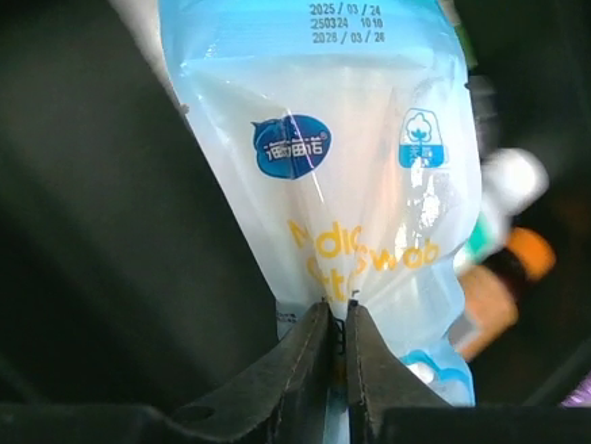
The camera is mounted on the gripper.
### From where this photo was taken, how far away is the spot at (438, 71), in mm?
139 millimeters.

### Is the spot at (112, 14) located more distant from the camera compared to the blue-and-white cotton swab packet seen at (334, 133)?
Yes.

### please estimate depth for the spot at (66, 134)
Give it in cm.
20.5 centimeters.

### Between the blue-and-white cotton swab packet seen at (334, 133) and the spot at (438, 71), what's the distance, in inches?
1.3 inches.

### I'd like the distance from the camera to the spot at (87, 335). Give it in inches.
8.6 inches.

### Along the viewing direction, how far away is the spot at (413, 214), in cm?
14.0 centimeters.

